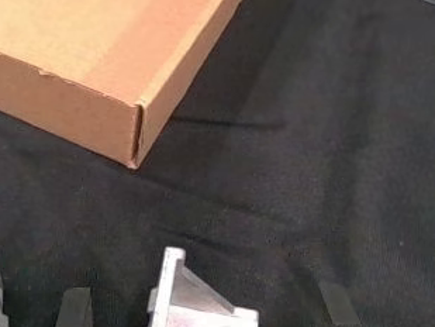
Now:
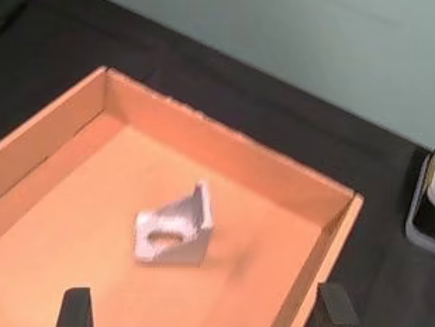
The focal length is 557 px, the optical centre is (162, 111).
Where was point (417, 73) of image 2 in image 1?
out of view
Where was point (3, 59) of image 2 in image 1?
out of view
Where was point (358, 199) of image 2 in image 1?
out of view
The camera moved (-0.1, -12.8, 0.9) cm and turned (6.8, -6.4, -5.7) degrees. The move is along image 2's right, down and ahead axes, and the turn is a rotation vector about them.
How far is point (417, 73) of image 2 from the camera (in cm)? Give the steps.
In image 1: out of view, so can't triangulate
Estimated depth ~ 70.4 cm
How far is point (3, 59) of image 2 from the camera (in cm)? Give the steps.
In image 1: out of view, so can't triangulate
Estimated depth ~ 46.3 cm
